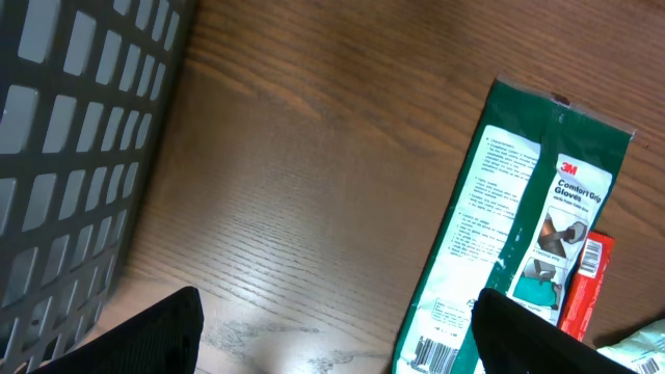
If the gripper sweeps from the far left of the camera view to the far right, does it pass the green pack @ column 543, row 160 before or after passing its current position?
After
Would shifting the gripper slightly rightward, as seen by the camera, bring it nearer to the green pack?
Yes
